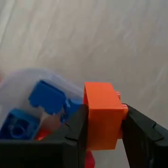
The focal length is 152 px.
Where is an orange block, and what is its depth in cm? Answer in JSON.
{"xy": [102, 114], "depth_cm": 7.8}
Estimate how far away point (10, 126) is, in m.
0.150
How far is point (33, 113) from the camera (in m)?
0.176
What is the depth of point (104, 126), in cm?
8.0
